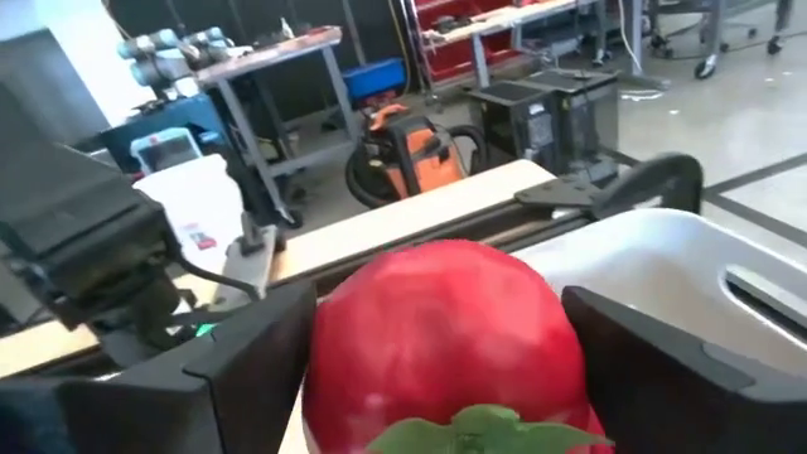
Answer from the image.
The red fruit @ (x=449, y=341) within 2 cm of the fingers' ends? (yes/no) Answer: No
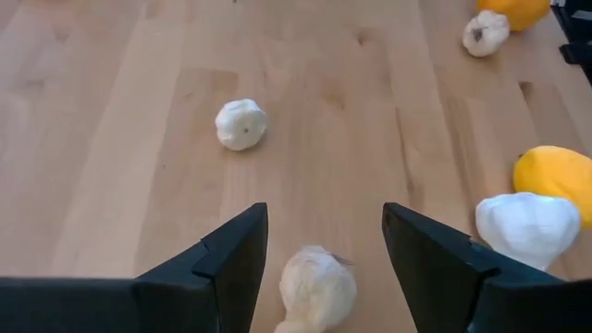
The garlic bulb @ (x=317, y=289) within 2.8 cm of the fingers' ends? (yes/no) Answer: No
